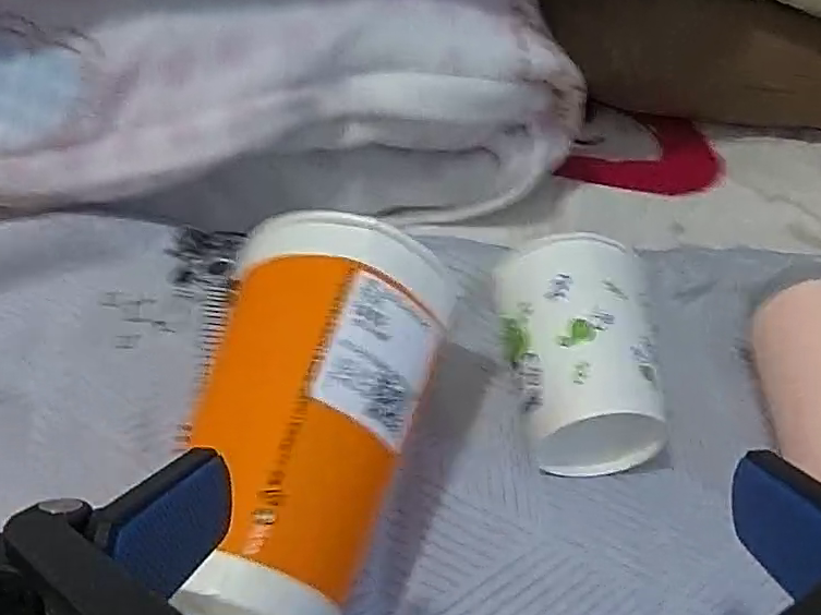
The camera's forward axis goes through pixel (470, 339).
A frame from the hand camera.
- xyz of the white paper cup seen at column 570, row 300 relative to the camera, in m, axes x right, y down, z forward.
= (0.038, 0.013, 0.318)
